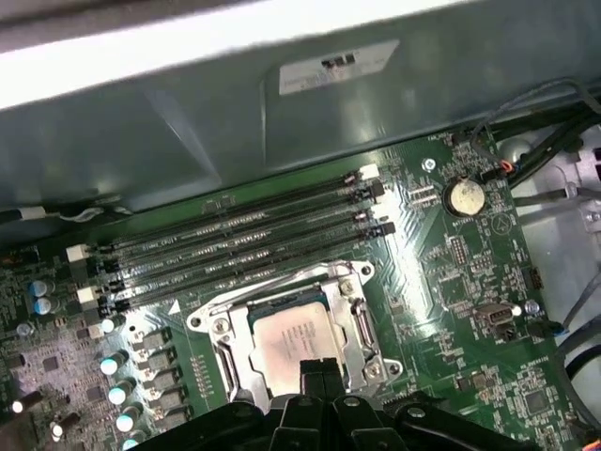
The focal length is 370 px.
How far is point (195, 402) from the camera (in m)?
0.192
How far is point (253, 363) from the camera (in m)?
0.190
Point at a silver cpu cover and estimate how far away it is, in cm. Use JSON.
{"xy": [266, 326], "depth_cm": 18.9}
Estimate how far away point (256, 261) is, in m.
0.197
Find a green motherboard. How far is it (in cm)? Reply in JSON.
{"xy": [437, 229], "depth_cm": 20.9}
